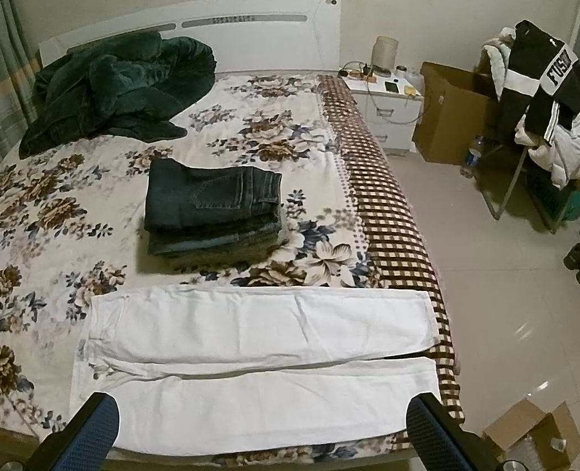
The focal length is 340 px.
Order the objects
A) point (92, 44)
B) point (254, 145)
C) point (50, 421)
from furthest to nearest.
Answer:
point (92, 44), point (254, 145), point (50, 421)

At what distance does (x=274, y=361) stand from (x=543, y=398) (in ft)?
3.779

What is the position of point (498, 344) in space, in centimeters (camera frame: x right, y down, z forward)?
(84.9, 39.6, 115.0)

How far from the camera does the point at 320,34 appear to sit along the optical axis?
5.446 feet

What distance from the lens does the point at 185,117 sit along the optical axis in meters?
1.340

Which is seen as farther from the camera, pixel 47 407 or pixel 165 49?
pixel 165 49

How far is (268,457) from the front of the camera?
0.536 m

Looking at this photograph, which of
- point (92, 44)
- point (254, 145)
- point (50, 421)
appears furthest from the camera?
point (92, 44)

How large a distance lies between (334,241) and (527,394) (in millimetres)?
1005

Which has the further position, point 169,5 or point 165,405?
point 169,5

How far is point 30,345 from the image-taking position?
24.74 inches

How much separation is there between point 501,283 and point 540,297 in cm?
24.4

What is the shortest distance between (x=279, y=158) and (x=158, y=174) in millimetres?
448

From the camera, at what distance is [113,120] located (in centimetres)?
122.8

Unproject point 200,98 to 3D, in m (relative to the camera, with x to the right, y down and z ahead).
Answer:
(-0.398, -0.650, 1.486)

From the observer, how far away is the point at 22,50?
1.349 m

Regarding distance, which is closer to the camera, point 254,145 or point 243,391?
point 243,391

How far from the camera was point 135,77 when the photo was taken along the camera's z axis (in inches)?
50.82

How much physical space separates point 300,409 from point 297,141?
888 millimetres

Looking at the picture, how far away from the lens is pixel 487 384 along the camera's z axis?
3.384ft

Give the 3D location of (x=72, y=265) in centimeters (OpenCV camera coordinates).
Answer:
(-57.8, 6.0, 79.2)

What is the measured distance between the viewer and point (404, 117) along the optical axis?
1765 millimetres

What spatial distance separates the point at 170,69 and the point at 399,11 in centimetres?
126.9
